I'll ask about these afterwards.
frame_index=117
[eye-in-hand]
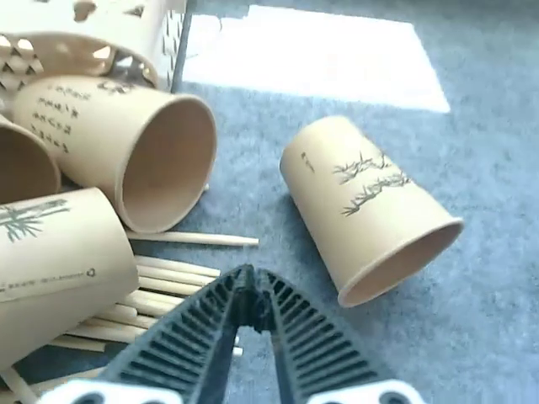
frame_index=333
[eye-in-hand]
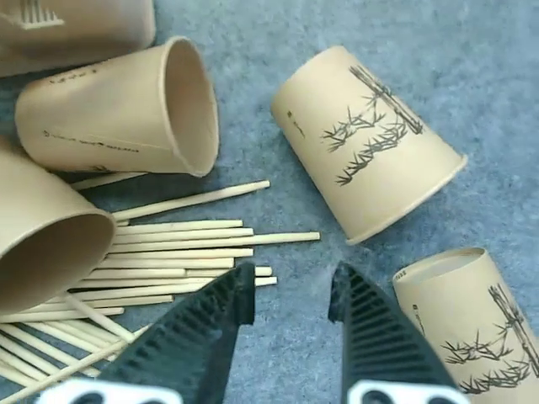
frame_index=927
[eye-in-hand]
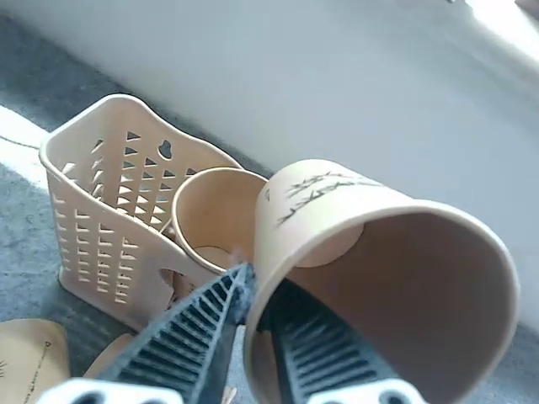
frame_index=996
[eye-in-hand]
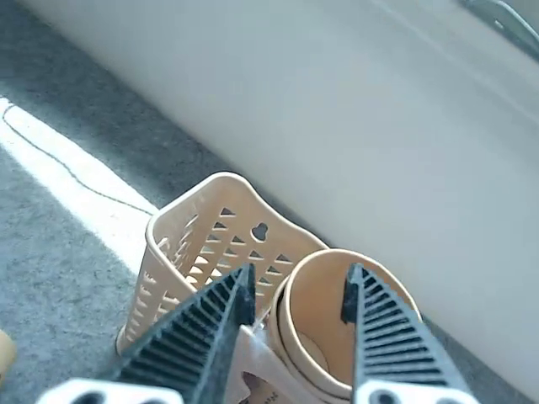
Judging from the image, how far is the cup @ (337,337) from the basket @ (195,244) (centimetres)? About 11.7 centimetres, straight-line.
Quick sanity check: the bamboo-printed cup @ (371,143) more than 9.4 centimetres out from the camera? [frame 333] Yes.
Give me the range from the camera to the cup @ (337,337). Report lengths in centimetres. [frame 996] Maybe 24.0 centimetres.
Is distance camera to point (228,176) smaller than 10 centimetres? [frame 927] No.
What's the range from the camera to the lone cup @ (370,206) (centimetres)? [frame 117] It's about 17.9 centimetres away.
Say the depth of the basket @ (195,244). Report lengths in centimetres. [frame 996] 27.5 centimetres.
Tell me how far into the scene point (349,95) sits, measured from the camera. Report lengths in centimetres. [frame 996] Close to 34.8 centimetres.
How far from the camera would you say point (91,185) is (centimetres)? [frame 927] Point (91,185) sits about 27.2 centimetres away.
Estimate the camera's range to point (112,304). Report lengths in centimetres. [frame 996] Somewhere near 30.8 centimetres.
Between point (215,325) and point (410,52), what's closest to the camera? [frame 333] The closer one is point (215,325).
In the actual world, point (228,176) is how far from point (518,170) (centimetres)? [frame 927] ~29.1 centimetres
